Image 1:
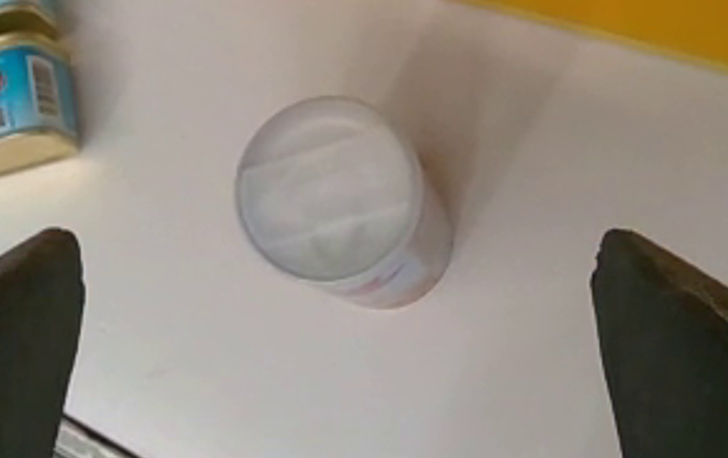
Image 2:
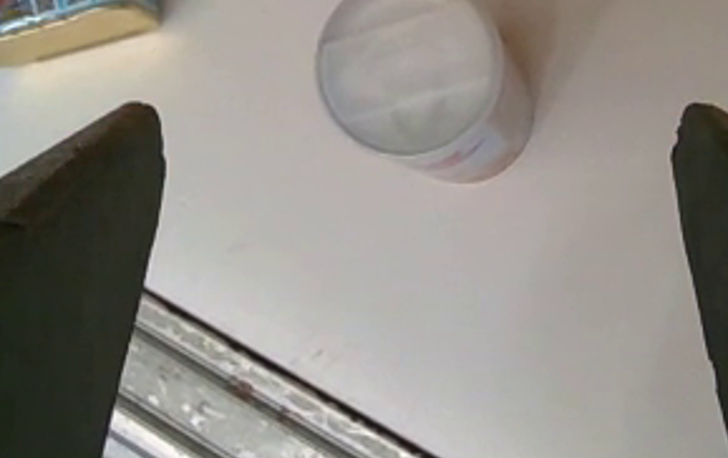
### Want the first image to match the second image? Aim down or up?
down

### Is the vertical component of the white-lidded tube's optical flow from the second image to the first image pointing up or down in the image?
down

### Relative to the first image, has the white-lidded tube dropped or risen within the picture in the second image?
risen

